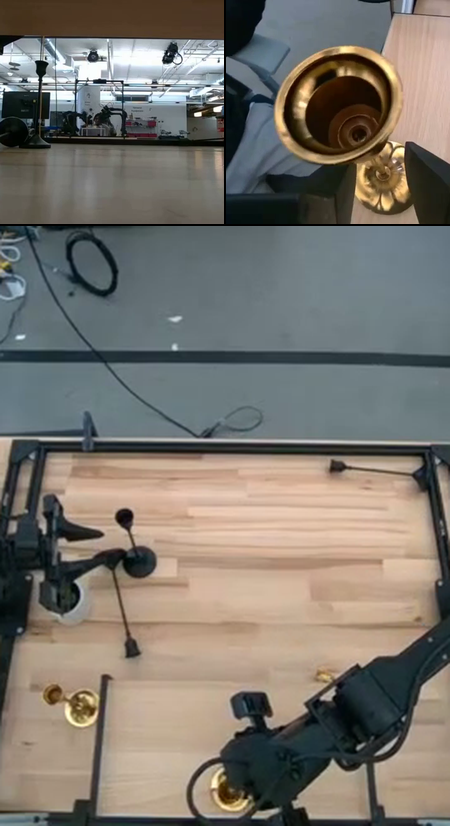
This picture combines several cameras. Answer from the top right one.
**How far is the shiny brass flared candle holder at (342, 111) beyond where the jaws currently end, along the gripper axis? Tell me briefly.**
6 mm along the approach axis.

**If I want the fingers aimed exactly at the shiny brass flared candle holder at (342, 111), how do I shift them without going forward? Tell me briefly.**
Correction is 21 mm left and 20 mm up.

